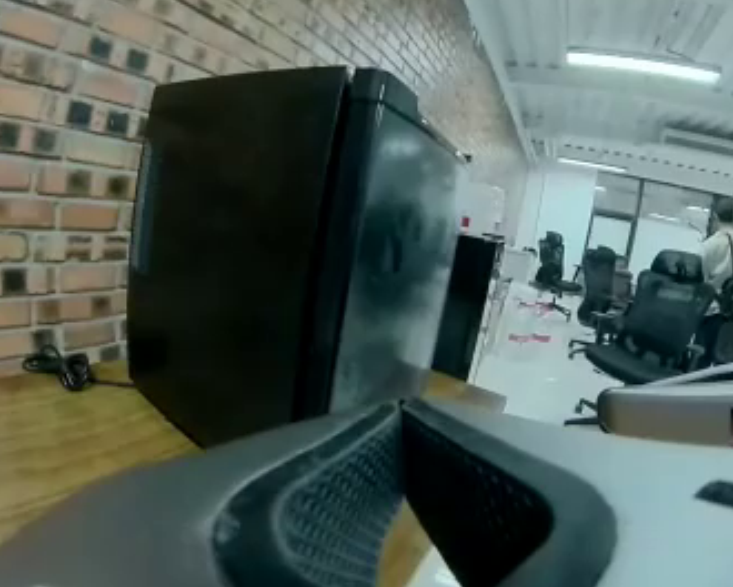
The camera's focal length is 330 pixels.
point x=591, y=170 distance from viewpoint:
385.2 centimeters.
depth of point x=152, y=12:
45.9 centimeters.
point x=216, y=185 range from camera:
34.6 centimeters.
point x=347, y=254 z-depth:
28.8 centimeters.
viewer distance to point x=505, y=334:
282.8 centimeters.
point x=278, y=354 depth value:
33.5 centimeters.
